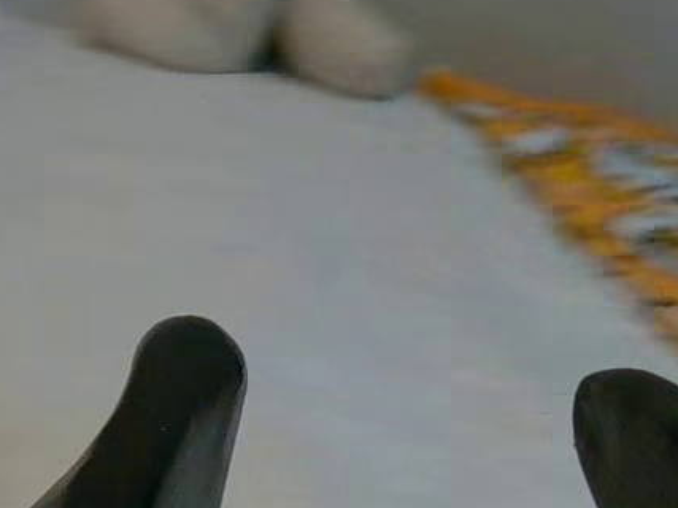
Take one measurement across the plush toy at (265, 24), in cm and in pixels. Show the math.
Real span ≈ 43.8 cm
Endpoints: (78, 24), (391, 24)
Span in pixels = 391 - 78 = 313 px
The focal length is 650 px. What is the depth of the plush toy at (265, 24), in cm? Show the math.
Distance = focal length · real span / span in pixels = 650 · 43.8 / 313 = 91.0 cm
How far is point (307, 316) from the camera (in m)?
0.405
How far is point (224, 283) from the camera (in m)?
0.416
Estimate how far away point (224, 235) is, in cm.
47.6
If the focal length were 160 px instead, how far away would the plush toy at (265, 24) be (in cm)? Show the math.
Distance = focal length · real span / span in pixels = 160 · 43.8 / 313 = 22.4 cm
